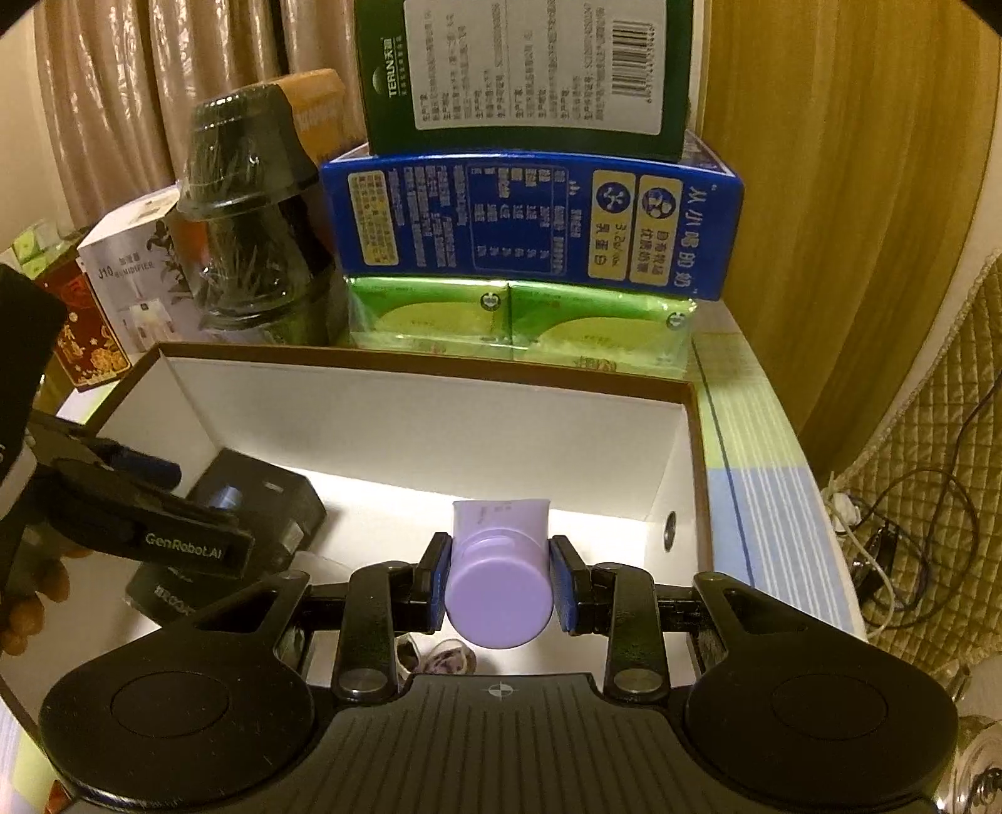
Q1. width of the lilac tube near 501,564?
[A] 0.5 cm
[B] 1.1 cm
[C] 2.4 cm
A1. C

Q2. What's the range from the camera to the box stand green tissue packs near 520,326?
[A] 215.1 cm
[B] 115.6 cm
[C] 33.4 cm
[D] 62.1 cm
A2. C

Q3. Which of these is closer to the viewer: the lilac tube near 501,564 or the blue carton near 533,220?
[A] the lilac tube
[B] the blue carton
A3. A

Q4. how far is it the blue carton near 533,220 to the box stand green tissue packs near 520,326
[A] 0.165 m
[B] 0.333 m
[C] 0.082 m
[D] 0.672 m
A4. C

